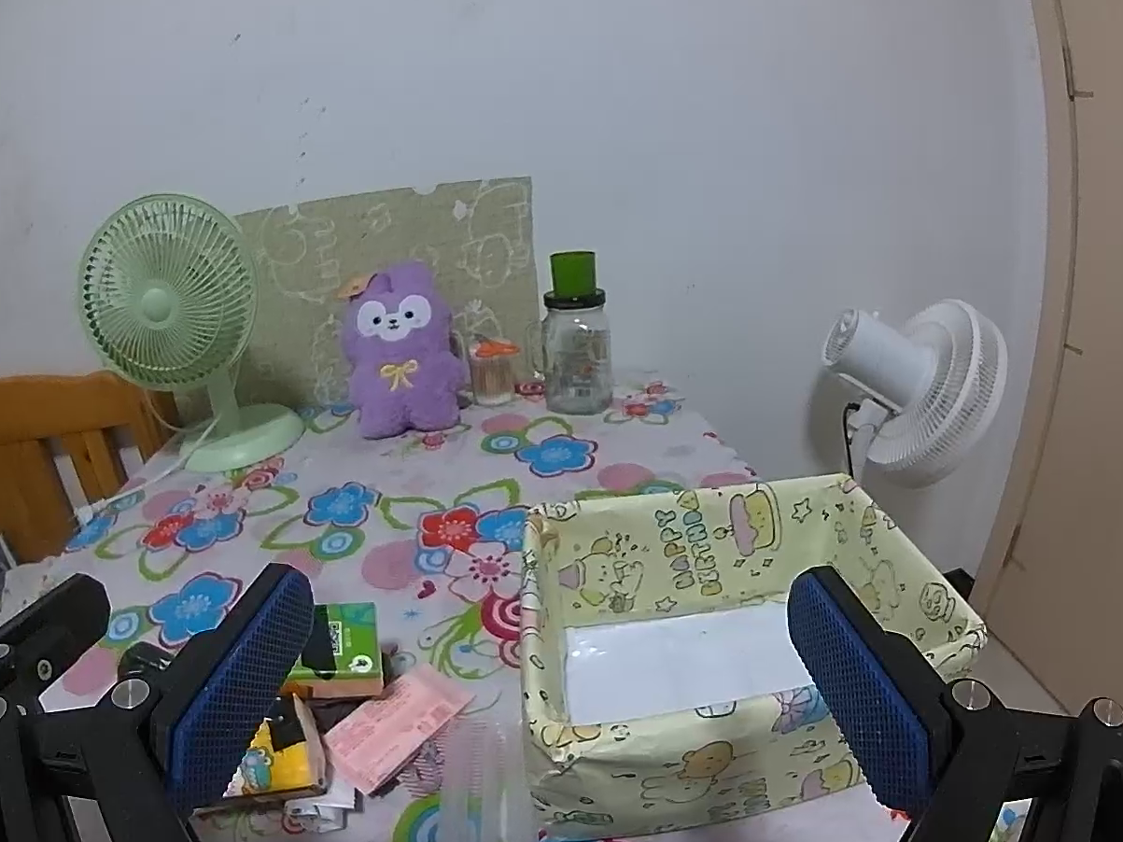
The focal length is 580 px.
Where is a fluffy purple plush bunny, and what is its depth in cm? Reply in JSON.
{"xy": [395, 329], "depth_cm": 65.5}
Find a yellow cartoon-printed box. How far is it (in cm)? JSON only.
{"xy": [711, 548], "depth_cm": 31.7}
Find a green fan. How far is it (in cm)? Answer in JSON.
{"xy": [167, 300], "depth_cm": 47.8}
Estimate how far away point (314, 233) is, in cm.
69.5
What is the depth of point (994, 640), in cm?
101.4
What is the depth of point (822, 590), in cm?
9.7
